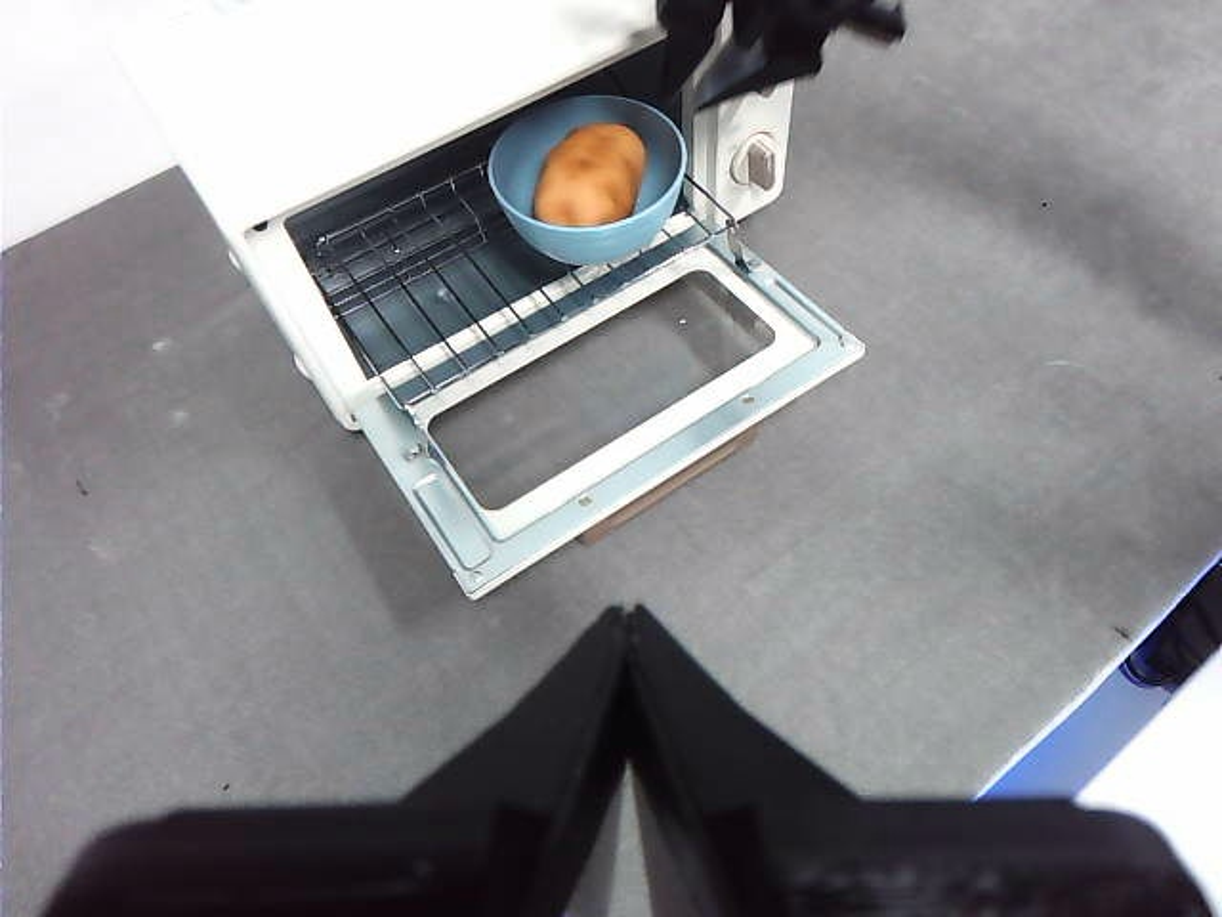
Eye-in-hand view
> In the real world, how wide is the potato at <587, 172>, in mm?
64 mm
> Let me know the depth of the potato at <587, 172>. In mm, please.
520 mm
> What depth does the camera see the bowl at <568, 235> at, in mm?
509 mm
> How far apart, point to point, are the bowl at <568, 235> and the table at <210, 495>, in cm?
29.1 cm
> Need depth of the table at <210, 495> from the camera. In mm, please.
572 mm
